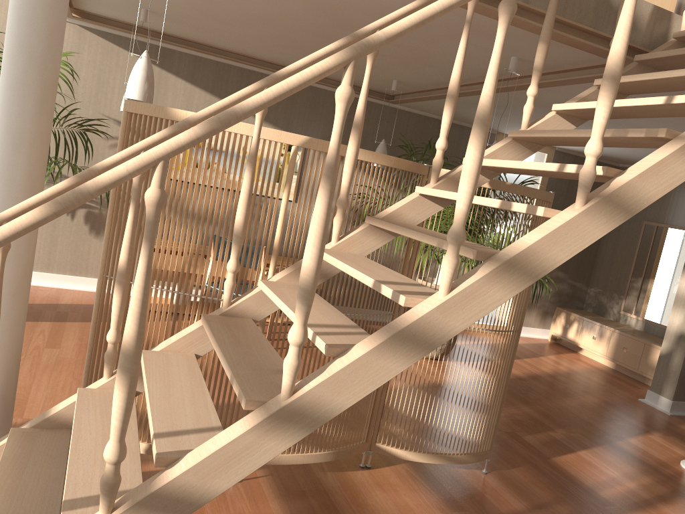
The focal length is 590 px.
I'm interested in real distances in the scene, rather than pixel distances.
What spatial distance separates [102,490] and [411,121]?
5.63m

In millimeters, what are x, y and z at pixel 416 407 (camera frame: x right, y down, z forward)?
(532, 1086, 4270)

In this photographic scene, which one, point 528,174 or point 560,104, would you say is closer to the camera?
point 528,174

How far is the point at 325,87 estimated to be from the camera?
6086 millimetres

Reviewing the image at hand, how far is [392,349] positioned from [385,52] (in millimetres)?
3272

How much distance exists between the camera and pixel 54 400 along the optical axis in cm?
326

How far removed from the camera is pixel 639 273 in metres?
7.18

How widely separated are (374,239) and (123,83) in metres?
3.84

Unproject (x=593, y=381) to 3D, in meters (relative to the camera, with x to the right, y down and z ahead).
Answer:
(2.55, 1.27, 6.03)

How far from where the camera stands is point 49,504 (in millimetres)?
1830

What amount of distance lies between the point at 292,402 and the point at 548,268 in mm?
877

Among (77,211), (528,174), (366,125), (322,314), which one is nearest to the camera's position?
(322,314)

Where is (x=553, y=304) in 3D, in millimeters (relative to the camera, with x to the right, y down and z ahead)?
(2752, 624, 7735)

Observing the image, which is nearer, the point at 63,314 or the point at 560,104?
the point at 560,104

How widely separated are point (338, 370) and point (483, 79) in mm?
3650

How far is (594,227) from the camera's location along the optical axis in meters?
1.86

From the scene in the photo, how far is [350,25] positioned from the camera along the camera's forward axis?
3865mm

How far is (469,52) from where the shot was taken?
3934 millimetres

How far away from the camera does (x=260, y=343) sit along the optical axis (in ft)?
7.11

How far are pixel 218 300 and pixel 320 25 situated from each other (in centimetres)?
227

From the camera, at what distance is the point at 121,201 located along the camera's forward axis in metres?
2.60

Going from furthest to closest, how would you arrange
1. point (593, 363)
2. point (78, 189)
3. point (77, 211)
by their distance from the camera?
point (593, 363), point (77, 211), point (78, 189)
